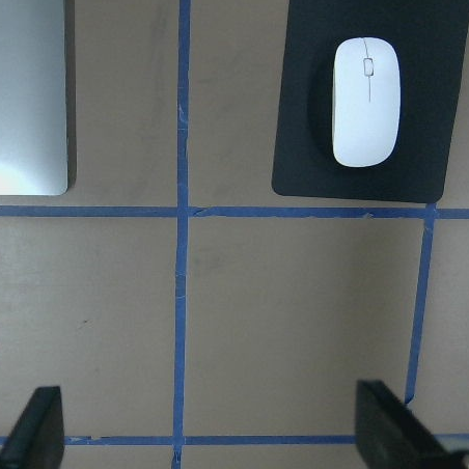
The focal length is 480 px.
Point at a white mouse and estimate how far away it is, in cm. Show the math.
Position in the image: (367, 82)
Endpoints: (366, 37), (366, 166)
Size in the image = 166 − 37 = 129 px
Physical size ≈ 11.2 cm
Distance from the camera = focal length × physical size ÷ size in the image = 480 × 11.2 ÷ 129 = 41.7 cm
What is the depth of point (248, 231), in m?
0.461
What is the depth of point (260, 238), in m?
0.462
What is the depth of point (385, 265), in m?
0.470
